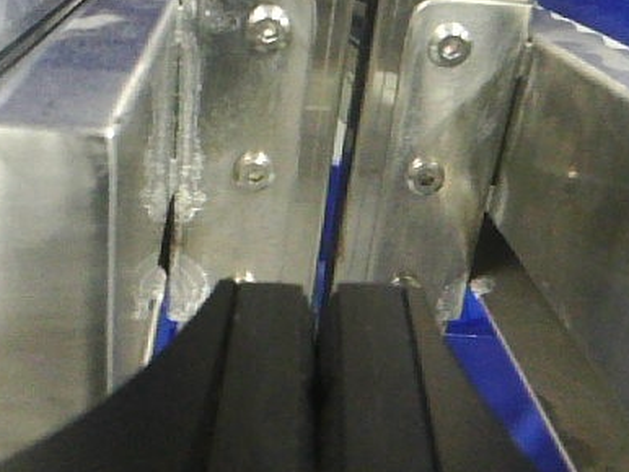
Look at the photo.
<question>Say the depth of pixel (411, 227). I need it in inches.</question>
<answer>Around 11.3in.</answer>
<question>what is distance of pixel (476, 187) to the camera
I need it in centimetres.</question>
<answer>It's about 28.1cm away.</answer>
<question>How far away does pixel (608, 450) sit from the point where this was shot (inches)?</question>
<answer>Roughly 9.3in from the viewpoint.</answer>
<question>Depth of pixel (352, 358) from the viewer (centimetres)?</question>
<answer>9.4cm from the camera.</answer>
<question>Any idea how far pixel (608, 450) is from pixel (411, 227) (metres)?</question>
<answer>Around 0.094m.</answer>
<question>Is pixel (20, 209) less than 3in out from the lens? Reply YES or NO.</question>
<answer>NO</answer>
